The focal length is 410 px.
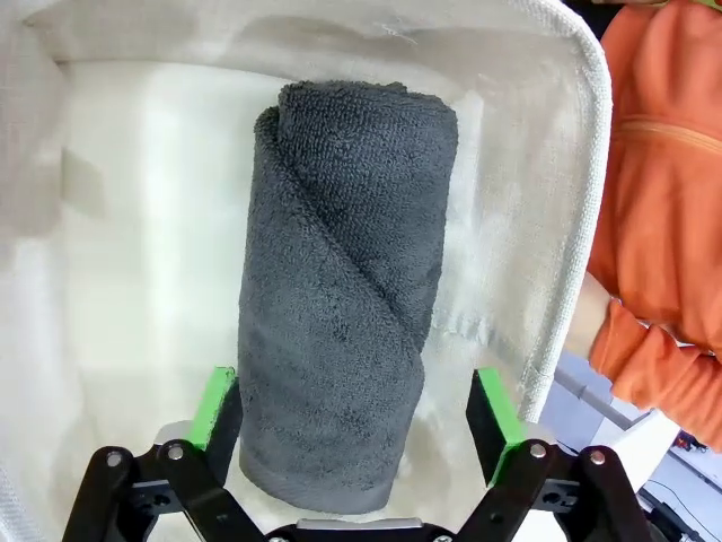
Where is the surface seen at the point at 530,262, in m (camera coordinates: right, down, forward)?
(0.071, -0.007, 0.164)

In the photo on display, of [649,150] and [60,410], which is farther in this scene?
[649,150]

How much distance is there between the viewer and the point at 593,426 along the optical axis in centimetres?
128.8

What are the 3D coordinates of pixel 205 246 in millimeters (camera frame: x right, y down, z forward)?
(-79, -16, 196)

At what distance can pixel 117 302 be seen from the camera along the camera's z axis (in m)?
0.185

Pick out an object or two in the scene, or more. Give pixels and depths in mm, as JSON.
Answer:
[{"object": "grey roll", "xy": [339, 282], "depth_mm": 149}]

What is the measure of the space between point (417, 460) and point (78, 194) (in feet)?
0.759

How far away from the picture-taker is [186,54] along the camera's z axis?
15.5 centimetres

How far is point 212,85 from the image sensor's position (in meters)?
0.169

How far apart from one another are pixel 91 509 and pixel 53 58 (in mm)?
186

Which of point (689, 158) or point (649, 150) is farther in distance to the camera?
point (649, 150)

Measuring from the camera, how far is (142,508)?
3.47 inches

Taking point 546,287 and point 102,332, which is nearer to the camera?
point 546,287

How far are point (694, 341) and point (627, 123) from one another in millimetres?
236

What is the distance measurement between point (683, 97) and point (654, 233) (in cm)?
13.3

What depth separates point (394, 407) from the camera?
17.8 centimetres

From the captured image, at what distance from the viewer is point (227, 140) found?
18.2 cm

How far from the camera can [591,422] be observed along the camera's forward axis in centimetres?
130.5
